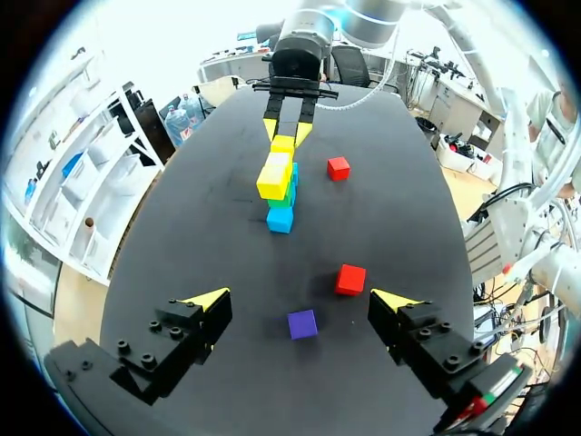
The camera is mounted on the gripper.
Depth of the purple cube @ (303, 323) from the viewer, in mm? Maybe 191 mm.
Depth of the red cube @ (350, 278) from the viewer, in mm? Maybe 217 mm.
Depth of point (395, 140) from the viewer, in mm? Maybe 411 mm.
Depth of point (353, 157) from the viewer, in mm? Maybe 372 mm.
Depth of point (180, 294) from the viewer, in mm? Maybe 234 mm.
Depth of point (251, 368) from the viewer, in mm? Maybe 184 mm.
